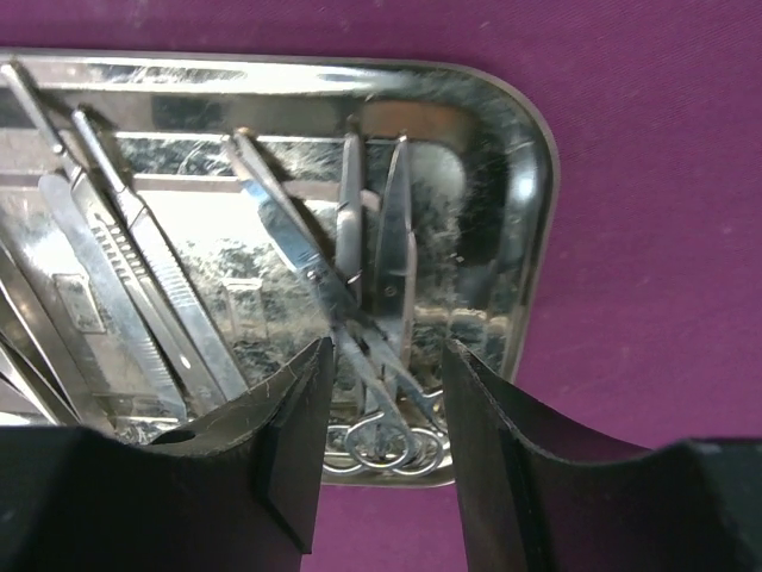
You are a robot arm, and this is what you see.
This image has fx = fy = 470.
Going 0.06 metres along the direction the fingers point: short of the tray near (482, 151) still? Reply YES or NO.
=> NO
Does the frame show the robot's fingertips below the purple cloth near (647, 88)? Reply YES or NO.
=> YES.
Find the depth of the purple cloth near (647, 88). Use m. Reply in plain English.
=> Roughly 0.122 metres.
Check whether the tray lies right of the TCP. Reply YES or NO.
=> YES
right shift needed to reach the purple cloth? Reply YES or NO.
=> YES
